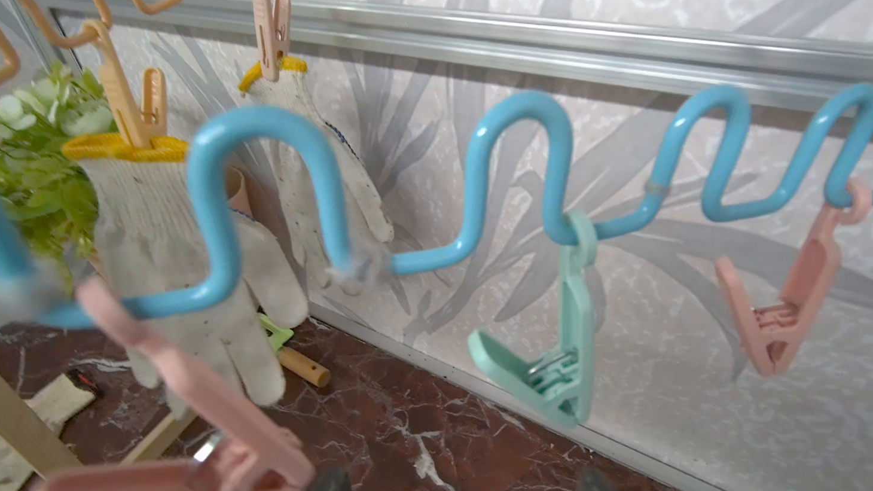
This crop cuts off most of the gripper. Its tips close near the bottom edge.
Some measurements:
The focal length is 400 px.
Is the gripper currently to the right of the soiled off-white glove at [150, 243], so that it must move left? Yes.
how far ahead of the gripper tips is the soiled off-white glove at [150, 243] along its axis ~6.7 in.
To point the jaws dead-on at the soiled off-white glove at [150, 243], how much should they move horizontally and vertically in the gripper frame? Left: 7.8 in; down: 0.8 in.
